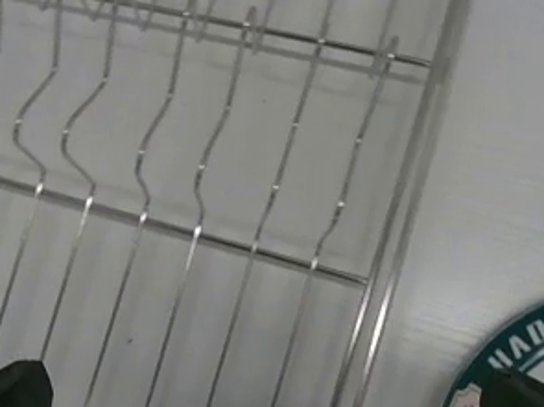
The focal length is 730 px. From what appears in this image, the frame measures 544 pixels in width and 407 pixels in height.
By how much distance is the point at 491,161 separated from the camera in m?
0.36

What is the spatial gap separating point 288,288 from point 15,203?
0.16m

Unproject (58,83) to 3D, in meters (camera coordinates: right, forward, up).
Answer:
(-0.120, 0.417, 0.067)

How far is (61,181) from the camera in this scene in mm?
402

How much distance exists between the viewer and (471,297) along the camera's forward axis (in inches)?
13.55

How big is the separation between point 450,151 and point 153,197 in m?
0.15

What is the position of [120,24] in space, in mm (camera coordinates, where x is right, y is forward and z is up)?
(-84, 417, 99)

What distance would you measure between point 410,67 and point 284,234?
10.6cm

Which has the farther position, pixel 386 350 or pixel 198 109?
pixel 198 109

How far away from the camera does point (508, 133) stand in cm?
35.9

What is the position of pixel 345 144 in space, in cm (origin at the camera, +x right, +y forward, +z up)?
(3.7, 37.4, 2.9)

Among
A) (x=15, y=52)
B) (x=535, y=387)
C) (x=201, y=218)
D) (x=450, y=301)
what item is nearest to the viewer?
(x=535, y=387)

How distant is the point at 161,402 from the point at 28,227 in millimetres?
122

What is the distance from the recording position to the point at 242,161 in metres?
0.38

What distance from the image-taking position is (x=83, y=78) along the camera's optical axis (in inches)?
16.29

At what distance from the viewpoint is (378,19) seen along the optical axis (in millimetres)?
385

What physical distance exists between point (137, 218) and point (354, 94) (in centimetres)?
13.0

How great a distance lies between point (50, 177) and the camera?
0.40 m

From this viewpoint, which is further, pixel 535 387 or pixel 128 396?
pixel 128 396

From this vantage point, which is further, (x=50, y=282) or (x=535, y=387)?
(x=50, y=282)

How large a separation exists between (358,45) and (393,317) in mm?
142

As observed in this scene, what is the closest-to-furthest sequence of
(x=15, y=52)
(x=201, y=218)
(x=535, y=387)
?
1. (x=535, y=387)
2. (x=201, y=218)
3. (x=15, y=52)

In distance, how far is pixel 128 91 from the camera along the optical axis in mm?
406
